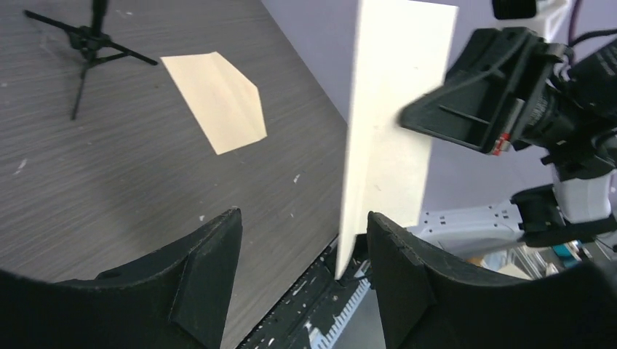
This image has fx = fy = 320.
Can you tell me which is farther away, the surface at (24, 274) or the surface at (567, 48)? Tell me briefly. It's the surface at (24, 274).
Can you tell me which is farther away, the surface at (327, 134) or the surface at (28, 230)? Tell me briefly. It's the surface at (327, 134).
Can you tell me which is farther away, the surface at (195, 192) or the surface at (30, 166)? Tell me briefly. It's the surface at (195, 192).
